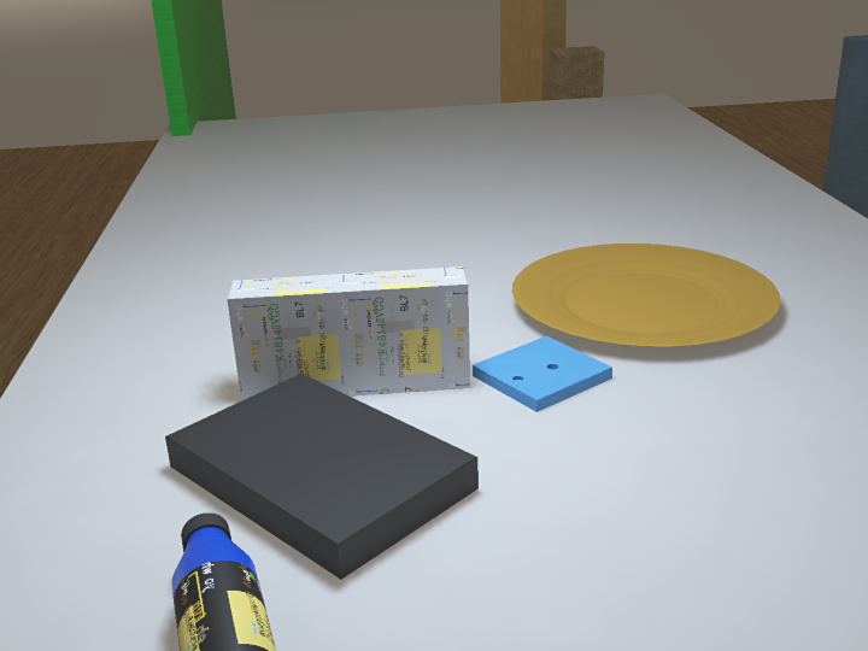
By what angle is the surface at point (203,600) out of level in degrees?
~20 degrees.
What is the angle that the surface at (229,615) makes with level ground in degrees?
~9 degrees.
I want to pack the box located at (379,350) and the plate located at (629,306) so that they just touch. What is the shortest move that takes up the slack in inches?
~3.5 in.
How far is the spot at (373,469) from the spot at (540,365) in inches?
~8.8 in.
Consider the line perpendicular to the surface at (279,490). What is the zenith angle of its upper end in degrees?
~0 degrees.
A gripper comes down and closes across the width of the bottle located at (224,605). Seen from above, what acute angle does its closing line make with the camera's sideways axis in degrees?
~18 degrees.
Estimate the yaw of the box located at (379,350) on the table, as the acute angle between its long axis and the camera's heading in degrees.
~87 degrees.
